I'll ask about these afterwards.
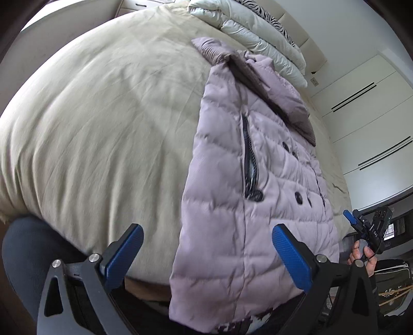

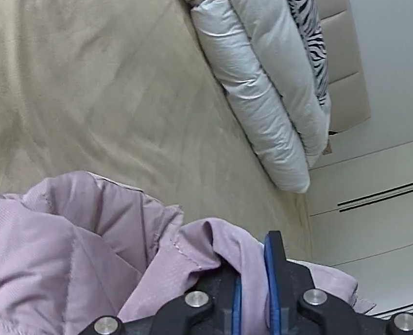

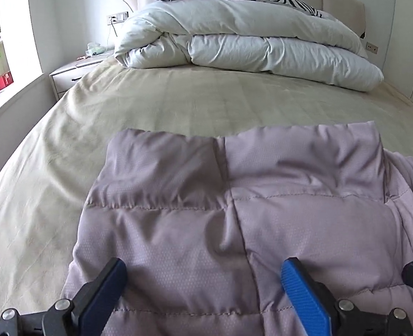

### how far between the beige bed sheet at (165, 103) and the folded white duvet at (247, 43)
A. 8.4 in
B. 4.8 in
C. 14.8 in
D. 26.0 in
C

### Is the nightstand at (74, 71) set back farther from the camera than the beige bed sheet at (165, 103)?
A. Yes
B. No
A

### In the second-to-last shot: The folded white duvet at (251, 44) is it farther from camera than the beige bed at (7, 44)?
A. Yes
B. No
A

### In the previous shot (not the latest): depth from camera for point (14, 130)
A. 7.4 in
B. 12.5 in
A

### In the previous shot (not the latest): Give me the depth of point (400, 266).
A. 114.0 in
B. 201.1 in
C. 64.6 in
C

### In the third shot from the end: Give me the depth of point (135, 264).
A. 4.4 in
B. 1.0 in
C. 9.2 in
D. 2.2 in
A

